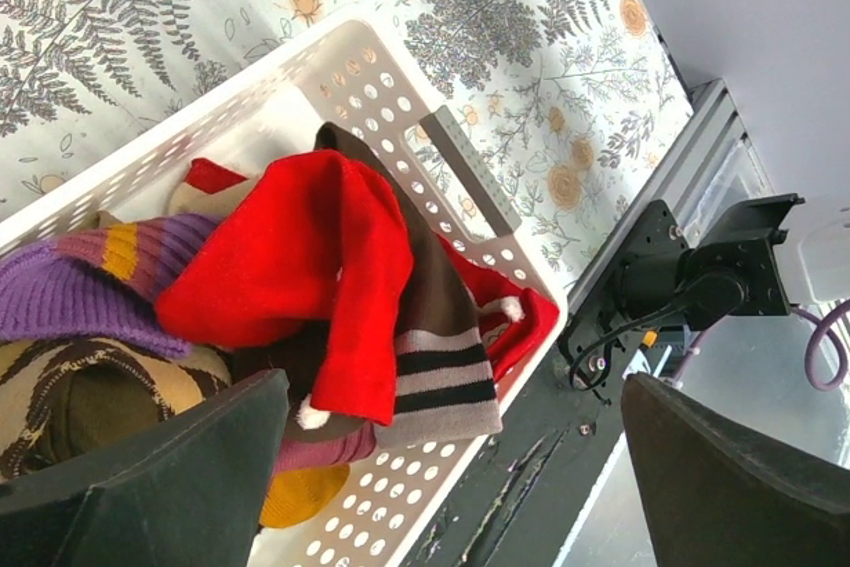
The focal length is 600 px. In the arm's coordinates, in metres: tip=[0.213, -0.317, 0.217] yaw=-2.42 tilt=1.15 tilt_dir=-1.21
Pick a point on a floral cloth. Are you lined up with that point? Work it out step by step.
Floral cloth: pixel (40, 61)
Spot straight below the gripper: (212, 388)
Gap right in the picture: about -0.090 m
Gap up in the picture: about 0.149 m
Picture right, in the arm's axes = (cos(yaw), sin(yaw)) = (cos(-2.42), sin(-2.42)) = (-0.751, -0.661)
Picture up, in the arm's axes = (-sin(yaw), cos(yaw)) = (0.661, -0.751)
Move = gap right * picture right + gap up * picture up = -0.090 * (-0.751, -0.661) + 0.149 * (0.661, -0.751) = (0.166, -0.052) m
New position = tip + move = (0.213, -0.317) + (0.166, -0.052) = (0.379, -0.369) m
Length of the move = sqrt(0.166^2 + (-0.052)^2) = 0.174 m
Lined up (within 0.02 m)? 0.174 >= 0.02, so no
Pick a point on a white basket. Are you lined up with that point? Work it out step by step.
White basket: pixel (341, 77)
Spot straight below the gripper: (212, 388)
Gap right in the picture: about 0.043 m
Gap up in the picture: about 0.170 m
Picture right, in the arm's axes = (cos(yaw), sin(yaw)) = (cos(-2.42), sin(-2.42)) = (-0.751, -0.661)
Picture up, in the arm's axes = (-sin(yaw), cos(yaw)) = (0.661, -0.751)
Move = gap right * picture right + gap up * picture up = 0.043 * (-0.751, -0.661) + 0.170 * (0.661, -0.751) = (0.080, -0.156) m
New position = tip + move = (0.213, -0.317) + (0.080, -0.156) = (0.293, -0.473) m
Length of the move = sqrt(0.080^2 + (-0.156)^2) = 0.175 m
Lined up (within 0.02 m)? 0.175 >= 0.02, so no
